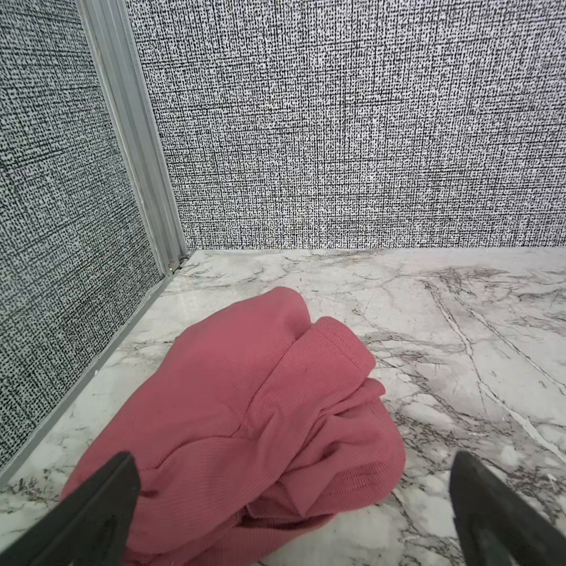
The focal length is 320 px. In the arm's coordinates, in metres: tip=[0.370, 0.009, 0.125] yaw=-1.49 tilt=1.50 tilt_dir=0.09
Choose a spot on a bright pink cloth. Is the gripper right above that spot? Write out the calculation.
Bright pink cloth: at (258, 431)
Going straight down, the gripper lands: below the image
Error right in the image ≈ -0.024 m
Error up in the image ≈ 0.084 m
Image right, in the arm's axes = (cos(yaw), sin(yaw)) = (cos(-1.49), sin(-1.49)) = (0.081, -0.997)
Image up, in the arm's axes = (-sin(yaw), cos(yaw)) = (0.997, 0.081)
Move = error right · image right + error up · image up = -0.024 · (0.081, -0.997) + 0.084 · (0.997, 0.081) = (0.082, 0.031) m
Target = tip + move = (0.370, 0.009) + (0.082, 0.031) = (0.452, 0.040) m
Length of the move = √(0.082² + 0.031²) = 0.088 m
Lined up (within 0.02 m)? 0.088 ≥ 0.02, so no
